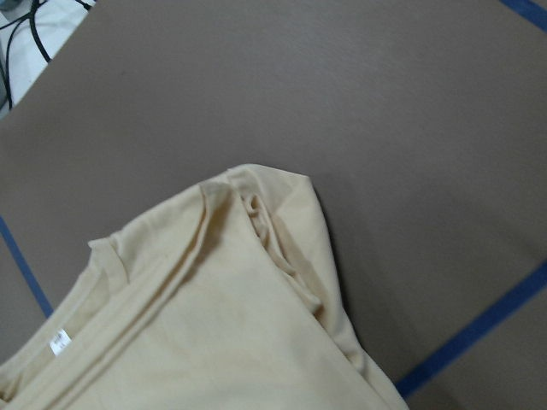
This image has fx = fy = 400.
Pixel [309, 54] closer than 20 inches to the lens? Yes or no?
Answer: Yes.
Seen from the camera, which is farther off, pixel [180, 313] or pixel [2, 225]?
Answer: Pixel [2, 225].
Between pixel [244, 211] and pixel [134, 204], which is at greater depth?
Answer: Pixel [134, 204].
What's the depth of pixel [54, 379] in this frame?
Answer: 12.7 inches.
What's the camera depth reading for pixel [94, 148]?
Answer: 13.4 inches.
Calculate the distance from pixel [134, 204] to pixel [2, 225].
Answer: 6.0 inches.
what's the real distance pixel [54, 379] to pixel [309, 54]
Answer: 12.8 inches.
